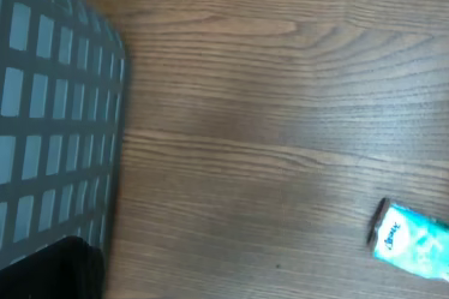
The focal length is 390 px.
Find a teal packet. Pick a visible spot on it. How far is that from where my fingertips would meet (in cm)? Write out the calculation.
Where the fingertips would meet: pixel (276, 261), depth ≈ 9.5 cm
Teal packet: pixel (415, 243), depth ≈ 34.3 cm
Ahead = object depth - fingertip depth = 34.3 - 9.5 = 24.8 cm
Right of the fingertips ≈ 12.1 cm
Down from the fingertips ≈ 7.2 cm
Distance = √(ahead² + right² + down²) = √(24.8² + 12.1² + 7.2²) = 28.5 cm
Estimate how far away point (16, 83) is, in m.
0.209
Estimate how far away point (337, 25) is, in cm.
38.2
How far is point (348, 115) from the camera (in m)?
0.378
